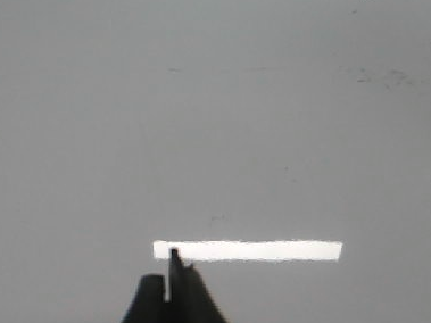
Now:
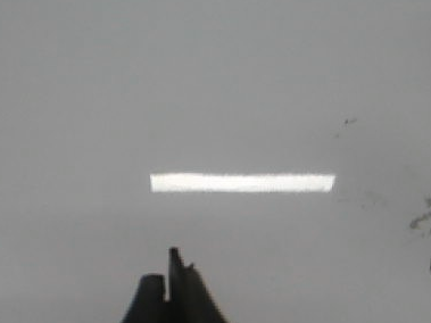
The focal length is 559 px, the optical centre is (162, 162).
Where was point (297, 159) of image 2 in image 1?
[310, 38]
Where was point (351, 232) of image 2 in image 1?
[375, 115]
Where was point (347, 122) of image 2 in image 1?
out of view
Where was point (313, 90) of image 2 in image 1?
out of view
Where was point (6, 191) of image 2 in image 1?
out of view
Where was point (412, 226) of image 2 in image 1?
out of view
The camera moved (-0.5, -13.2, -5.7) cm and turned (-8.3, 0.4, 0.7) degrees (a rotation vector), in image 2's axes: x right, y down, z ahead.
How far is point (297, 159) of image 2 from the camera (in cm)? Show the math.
In image 1: (310, 38)
Lens distortion: small
With the camera's turn undone = (310, 38) rotated by (8.3, -0.4, -0.7) degrees = (310, -52)
Disparity in y = -52 - 159 = -211 px
Pixels from centre = -52 - 162 = -214 px
Depth = (focal length · move down - pixels from centre · move ahead) / disparity = (559 · (-13.2) - (-214) · (-5.7)) / (-211) = (-7378.8 - 1219.8) / (-211) = -8598.6 / (-211) = 40.8 cm
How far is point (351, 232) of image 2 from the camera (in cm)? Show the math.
In image 1: (375, 115)
Lens distortion: small
With the camera's turn undone = (375, 115) rotated by (8.3, -0.4, -0.7) degrees = (374, 29)
Disparity in y = 29 - 232 = -203 px
Pixels from centre = 29 - 162 = -133 px
Depth = (focal length · move down - pixels from centre · move ahead) / disparity = (559 · (-13.2) - (-133) · (-5.7)) / (-203) = (-7378.8 - 758.1) / (-203) = -8136.9 / (-203) = 40.1 cm
